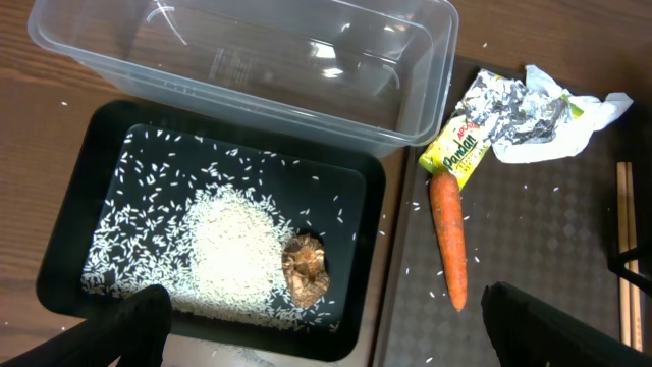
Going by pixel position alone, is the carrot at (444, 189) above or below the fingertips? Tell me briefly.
In the photo, the carrot at (444, 189) is above the fingertips.

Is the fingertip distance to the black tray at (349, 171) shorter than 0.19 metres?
Nope

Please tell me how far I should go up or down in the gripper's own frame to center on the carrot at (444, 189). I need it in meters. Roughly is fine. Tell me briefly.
The gripper should go 0.07 metres down.

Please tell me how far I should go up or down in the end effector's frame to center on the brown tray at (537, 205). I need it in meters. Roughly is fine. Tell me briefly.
Shift 0.11 metres down.

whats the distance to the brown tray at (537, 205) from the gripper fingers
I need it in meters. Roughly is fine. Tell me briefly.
The gap is 0.35 metres.

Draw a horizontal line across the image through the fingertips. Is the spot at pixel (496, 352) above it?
Nope.

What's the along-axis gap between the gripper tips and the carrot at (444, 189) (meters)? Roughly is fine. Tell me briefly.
Roughly 0.22 metres ahead of the tips.

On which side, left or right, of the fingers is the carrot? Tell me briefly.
Right, that's it.

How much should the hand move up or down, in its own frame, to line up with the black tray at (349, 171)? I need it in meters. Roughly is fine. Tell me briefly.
Move 0.07 metres down.

